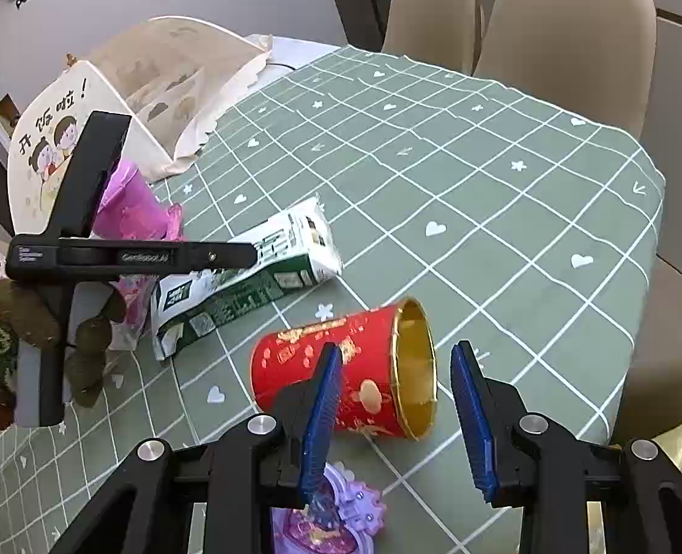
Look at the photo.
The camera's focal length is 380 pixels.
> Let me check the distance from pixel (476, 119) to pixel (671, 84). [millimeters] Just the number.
739
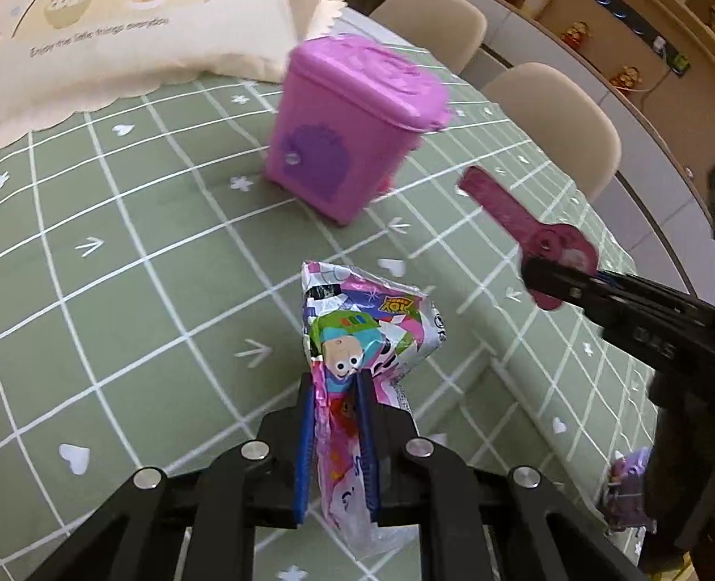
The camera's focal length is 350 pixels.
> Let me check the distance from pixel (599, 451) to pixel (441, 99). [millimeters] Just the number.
291
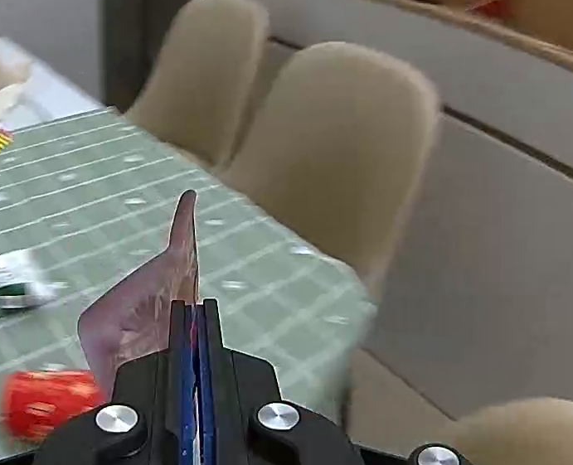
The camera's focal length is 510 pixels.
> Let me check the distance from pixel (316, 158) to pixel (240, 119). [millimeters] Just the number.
306
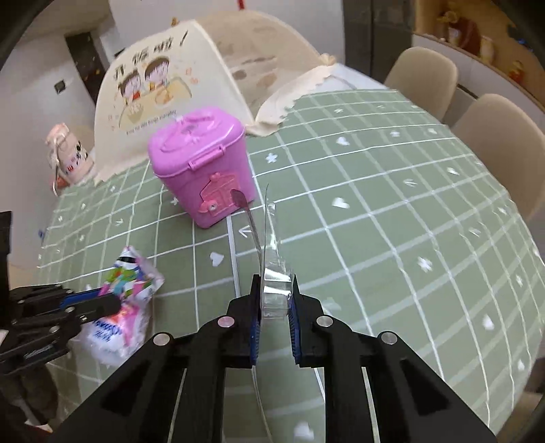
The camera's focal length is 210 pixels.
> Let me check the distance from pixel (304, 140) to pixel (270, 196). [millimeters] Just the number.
112
